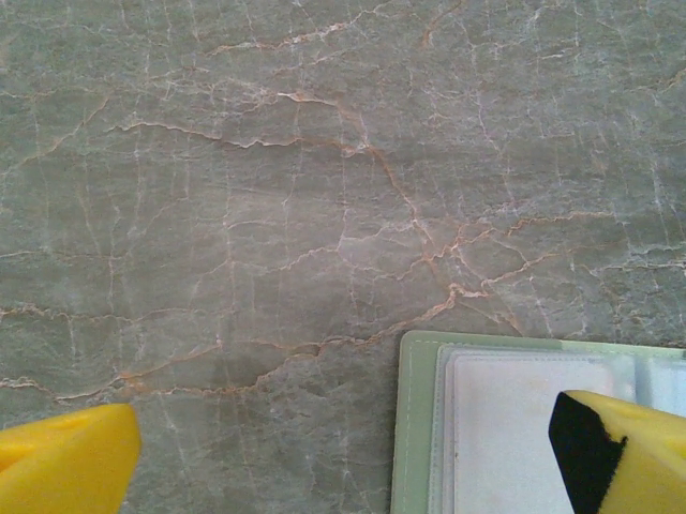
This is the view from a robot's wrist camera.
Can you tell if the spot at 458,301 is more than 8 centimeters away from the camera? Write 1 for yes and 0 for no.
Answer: 1
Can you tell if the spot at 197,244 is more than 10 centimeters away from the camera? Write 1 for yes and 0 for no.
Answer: 1
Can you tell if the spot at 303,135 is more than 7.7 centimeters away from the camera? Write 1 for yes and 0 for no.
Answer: 1
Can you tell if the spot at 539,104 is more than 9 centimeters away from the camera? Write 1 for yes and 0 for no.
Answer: 1
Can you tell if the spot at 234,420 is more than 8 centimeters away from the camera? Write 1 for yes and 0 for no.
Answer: 1
